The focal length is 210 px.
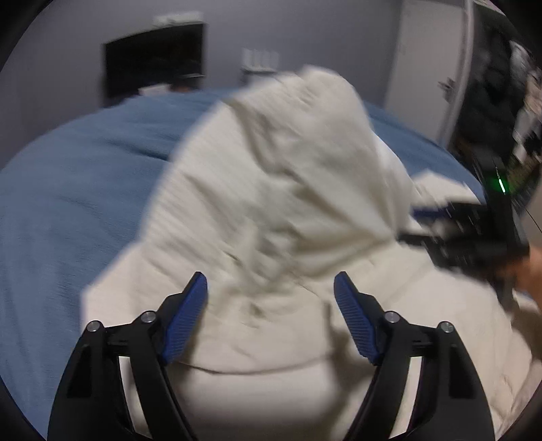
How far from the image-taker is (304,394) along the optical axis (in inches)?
3.11

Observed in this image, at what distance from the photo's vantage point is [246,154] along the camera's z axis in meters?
0.13

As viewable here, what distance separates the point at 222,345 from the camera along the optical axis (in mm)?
93

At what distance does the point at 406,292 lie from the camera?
0.13 meters

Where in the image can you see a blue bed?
[67,203]

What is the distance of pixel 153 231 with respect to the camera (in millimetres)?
114

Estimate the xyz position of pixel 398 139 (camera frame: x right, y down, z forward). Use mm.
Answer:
(284, -185, 375)

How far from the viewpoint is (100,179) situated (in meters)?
0.20

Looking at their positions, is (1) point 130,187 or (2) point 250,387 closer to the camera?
(2) point 250,387

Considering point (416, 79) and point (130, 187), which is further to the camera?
point (416, 79)

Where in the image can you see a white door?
[430,67]

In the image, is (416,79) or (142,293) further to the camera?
(416,79)

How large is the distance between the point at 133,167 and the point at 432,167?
1.680 feet

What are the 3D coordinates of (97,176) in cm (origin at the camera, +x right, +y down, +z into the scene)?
(-22.8, -6.1, 20.0)

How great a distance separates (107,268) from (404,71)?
8.845 ft

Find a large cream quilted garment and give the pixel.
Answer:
(271, 203)

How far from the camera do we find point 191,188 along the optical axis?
12.0 centimetres

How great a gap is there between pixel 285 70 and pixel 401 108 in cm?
141.0

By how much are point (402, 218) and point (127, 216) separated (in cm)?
25.5

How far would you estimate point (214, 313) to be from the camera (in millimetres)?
102
